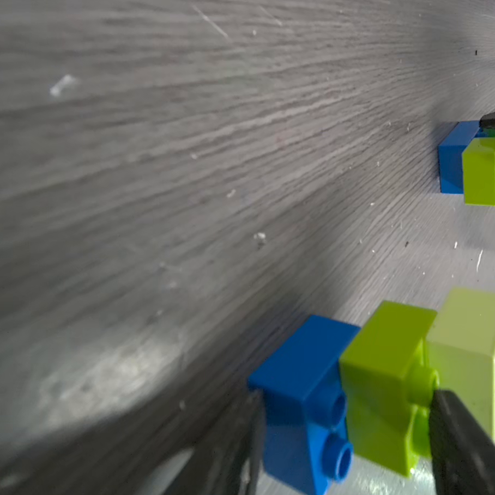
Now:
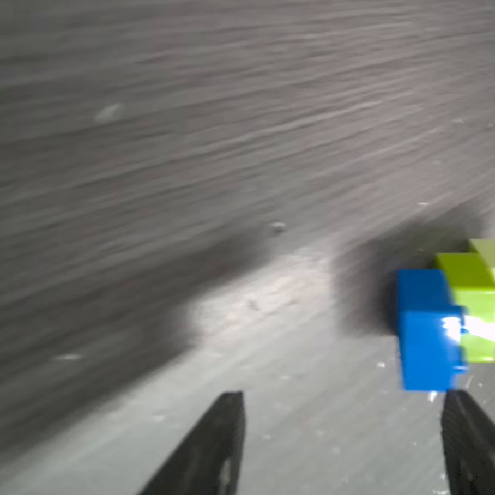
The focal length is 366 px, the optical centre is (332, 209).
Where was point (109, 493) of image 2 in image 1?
out of view
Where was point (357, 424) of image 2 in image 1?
hidden
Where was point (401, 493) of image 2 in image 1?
out of view
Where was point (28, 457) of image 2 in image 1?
out of view
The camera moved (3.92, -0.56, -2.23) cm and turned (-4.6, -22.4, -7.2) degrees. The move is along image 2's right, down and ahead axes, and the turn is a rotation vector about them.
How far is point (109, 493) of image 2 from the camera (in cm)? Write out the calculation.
In image 1: out of view, so can't triangulate
Estimated depth ≈ 10.0 cm
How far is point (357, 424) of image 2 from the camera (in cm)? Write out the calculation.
In image 1: hidden, so can't triangulate
Estimated depth ≈ 15.9 cm
